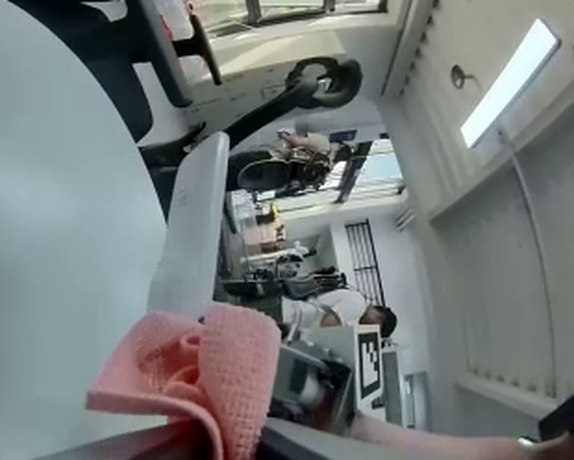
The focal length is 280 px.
Q1. Is the surface at x=334, y=251 nearer the camera than the cloth at x=200, y=412, or is it the reverse?
A1. cloth at x=200, y=412

Q2. How far off is the surface at x=36, y=312 from whoever took this picture? Answer in millimeters. A rough figure will do. Number only.
A2. 138

Q3. Estimate the distance from the camera to the surface at x=2, y=203. Answer in millimeters. A rough figure will do. Number only.
A3. 130

Q4. Depth ordering question: the surface at x=141, y=455 in front of the surface at x=449, y=119 relative to the camera? Return a boolean.
A4. True

Q5. Length of the straight line joining the surface at x=334, y=251 and the cloth at x=200, y=412? Answer in millimeters. A rough figure will do. Number only.
A5. 4561

